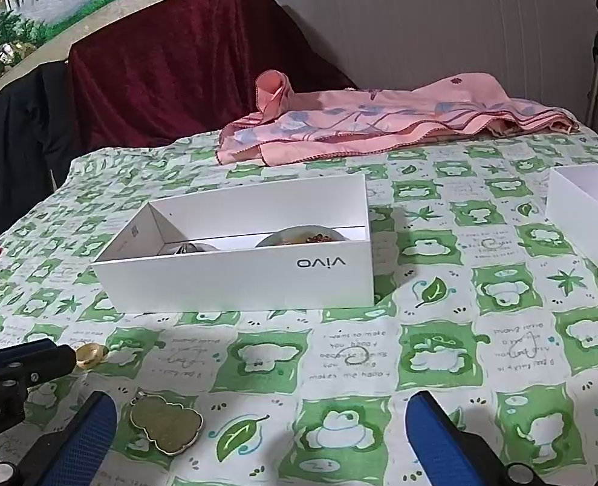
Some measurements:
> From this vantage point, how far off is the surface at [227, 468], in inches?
About 5.4 in.
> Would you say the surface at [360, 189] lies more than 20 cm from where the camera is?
Yes.
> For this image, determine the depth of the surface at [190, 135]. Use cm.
About 66.3 cm.
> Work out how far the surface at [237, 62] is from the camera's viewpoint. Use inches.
About 23.1 in.
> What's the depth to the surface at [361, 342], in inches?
About 7.4 in.
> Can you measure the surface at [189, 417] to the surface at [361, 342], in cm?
About 9.6 cm.
